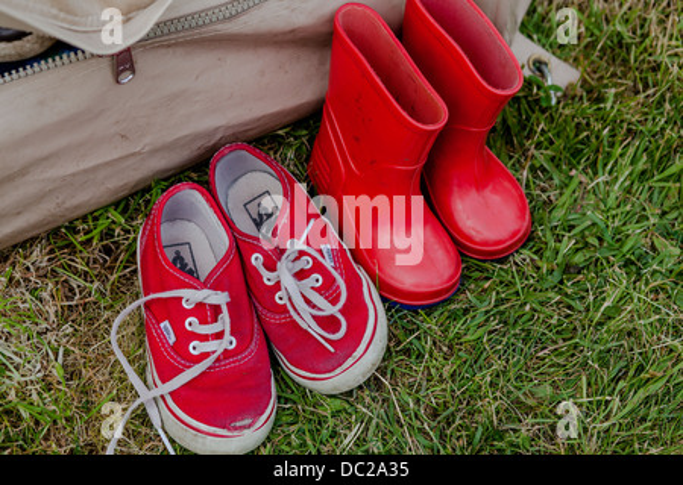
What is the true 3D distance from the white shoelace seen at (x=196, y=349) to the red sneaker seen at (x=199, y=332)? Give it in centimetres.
1.0 centimeters
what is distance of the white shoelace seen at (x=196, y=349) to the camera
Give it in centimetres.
57.7 centimeters
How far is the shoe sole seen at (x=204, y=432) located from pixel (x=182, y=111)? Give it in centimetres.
19.6 centimeters
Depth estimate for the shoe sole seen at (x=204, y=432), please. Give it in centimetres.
56.9 centimeters
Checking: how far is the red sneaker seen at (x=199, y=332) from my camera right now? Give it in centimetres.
57.8 centimeters
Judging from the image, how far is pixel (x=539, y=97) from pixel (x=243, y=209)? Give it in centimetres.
23.1 centimeters
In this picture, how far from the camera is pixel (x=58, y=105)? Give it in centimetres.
55.7 centimeters
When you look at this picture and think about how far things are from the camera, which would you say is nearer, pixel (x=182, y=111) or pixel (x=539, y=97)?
Pixel (x=182, y=111)
